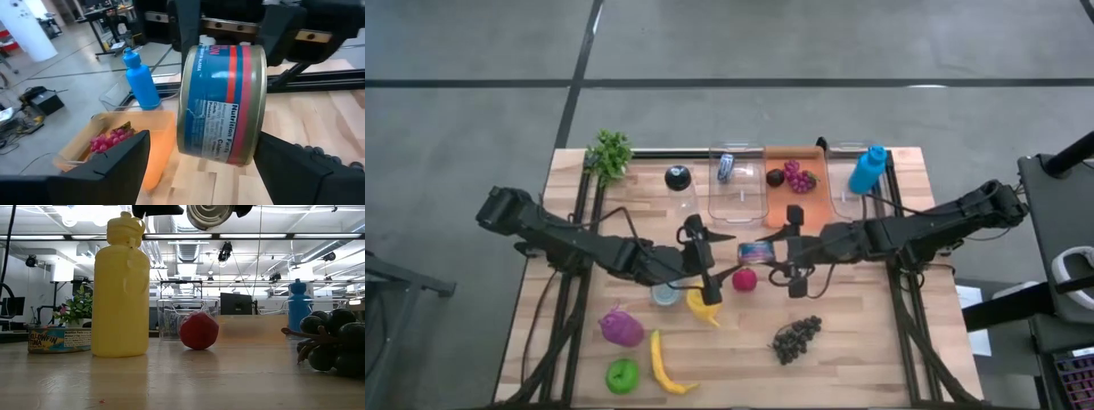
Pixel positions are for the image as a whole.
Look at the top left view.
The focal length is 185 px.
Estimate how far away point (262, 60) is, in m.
0.099
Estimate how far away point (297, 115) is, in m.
0.451
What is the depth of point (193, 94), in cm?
10.1
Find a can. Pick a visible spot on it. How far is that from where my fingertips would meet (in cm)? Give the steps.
Where the fingertips would meet: pixel (201, 136), depth: about 11.0 cm
Can: pixel (222, 102), depth: about 9.8 cm
Forward = object depth - fingertip depth = 9.8 - 11.0 = -1.2 cm
Right of the fingertips: about 1.0 cm
Down from the fingertips: about -2.0 cm
Distance = sqrt(forward^2 + right^2 + down^2) = sqrt((-1.2)^2 + 1.0^2 + (-2.0)^2) = 2.5 cm
